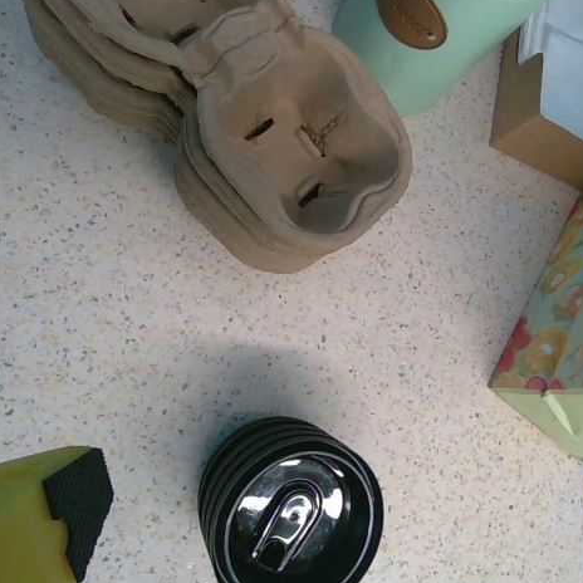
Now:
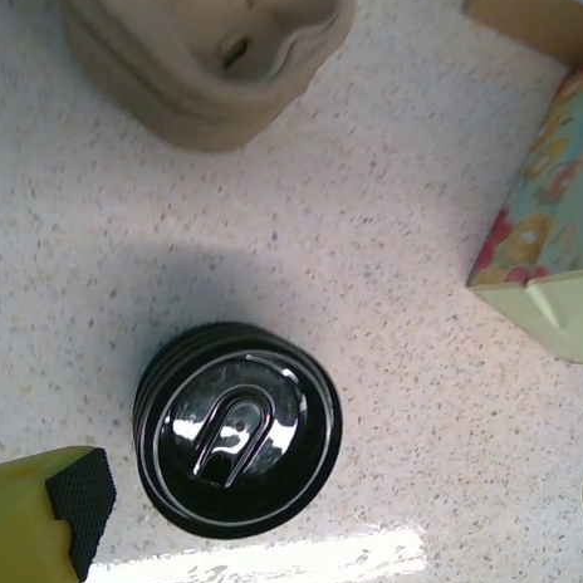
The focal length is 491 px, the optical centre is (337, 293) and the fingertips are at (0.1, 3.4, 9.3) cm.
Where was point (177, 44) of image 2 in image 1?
[276, 205]
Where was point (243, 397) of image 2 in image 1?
[297, 490]
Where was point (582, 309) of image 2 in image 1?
out of view
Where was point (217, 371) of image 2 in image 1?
[279, 466]
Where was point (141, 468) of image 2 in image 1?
[211, 552]
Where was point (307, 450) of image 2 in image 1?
[349, 541]
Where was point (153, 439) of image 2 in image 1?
[226, 526]
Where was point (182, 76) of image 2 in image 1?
[276, 229]
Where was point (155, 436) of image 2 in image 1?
[228, 524]
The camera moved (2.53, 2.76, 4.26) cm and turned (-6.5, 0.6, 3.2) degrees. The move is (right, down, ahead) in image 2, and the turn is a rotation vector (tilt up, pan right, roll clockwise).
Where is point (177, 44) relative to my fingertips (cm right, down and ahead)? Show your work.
In image 1: (276, 205)
Lens distortion: small
Without the rotation = (276, 205) rotated by (6.5, -0.6, -3.2) degrees = (263, 150)
Parallax in y = 150 − 44 = 106 px
Pixels from centre = 150 − 293 = -143 px
Depth = (focal length × move down − pixels from centre × move ahead) ÷ parallax = (491 × 2.76 − (-143) × 4.26) ÷ 106 = (1355.16 − (-609.18)) ÷ 106 = 1964.34 ÷ 106 = 18.5 cm
Right of the camera = (x − centre x) × depth ÷ focal length = (177 − 337) × 18.5 ÷ 491 = -6.0 cm
Down from the camera = (y − centre y) × depth ÷ focal length = (44 − 293) × 18.5 ÷ 491 = -9.4 cm
From the fingertips = (right, down, depth) − fingertips = (-6.0, -9.4, 18.5) − (0.1, 3.4, 9.3) = (-6.1, -12.8, 9.2) cm
Between the fingers? no
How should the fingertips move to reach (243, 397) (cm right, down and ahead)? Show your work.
In image 1: (297, 490)
Lens distortion: small
Without the rotation = (297, 490) rotated by (6.5, -0.6, -3.2) degrees = (303, 430)
Parallax in x = 303 − 243 = 60 px
Pixels from centre = 303 − 337 = -34 px
Depth = (focal length × move right − pixels from centre × move ahead) ÷ parallax = (491 × 2.53 − (-34) × 4.26) ÷ 60 = (1242.23 − (-144.84)) ÷ 60 = 1387.07 ÷ 60 = 23.1 cm
Right of the camera = (x − centre x) × depth ÷ focal length = (243 − 337) × 23.1 ÷ 491 = -4.4 cm
Down from the camera = (y − centre y) × depth ÷ focal length = (397 − 293) × 23.1 ÷ 491 = 4.9 cm
From the fingertips = (right, down, depth) − fingertips = (-4.4, 4.9, 23.1) − (0.1, 3.4, 9.3) = (-4.5, 1.5, 13.8) cm
Between the fingers? no
